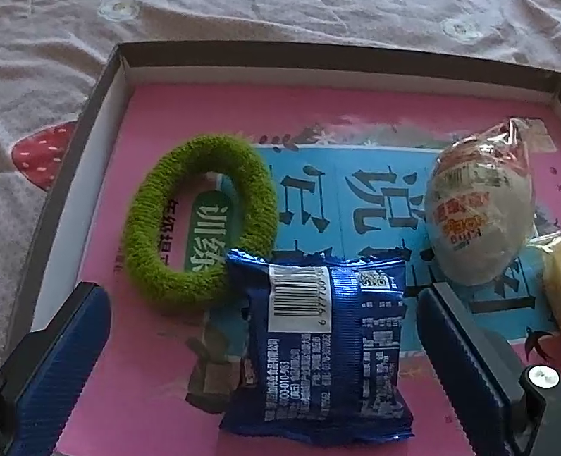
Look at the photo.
Question: Find a blue snack packet. Give the pixel, then the depth in m.
Answer: (319, 354), 0.141 meters

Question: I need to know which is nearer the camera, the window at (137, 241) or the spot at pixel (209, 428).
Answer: no window in view

Question: Give a pixel on a shallow grey box, and its distance along the optical axis in m.
Answer: (331, 56), 0.236 meters

Question: how far the spot at pixel (193, 330) from the spot at pixel (461, 335)
In m, please.
Answer: 0.108 meters

